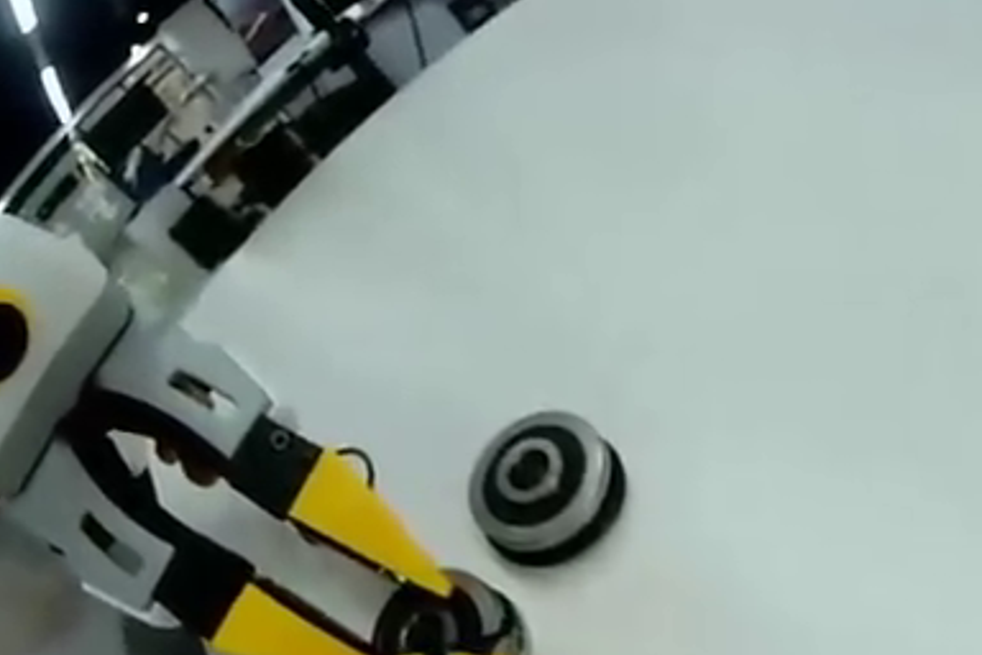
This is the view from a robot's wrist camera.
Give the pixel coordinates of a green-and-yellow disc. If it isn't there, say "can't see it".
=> can't see it
Give a pixel on a ringed disc, and its distance along the optical axis in centimeters. If it isn't there, say "can't see it".
=> (545, 484), 13.8 centimetres
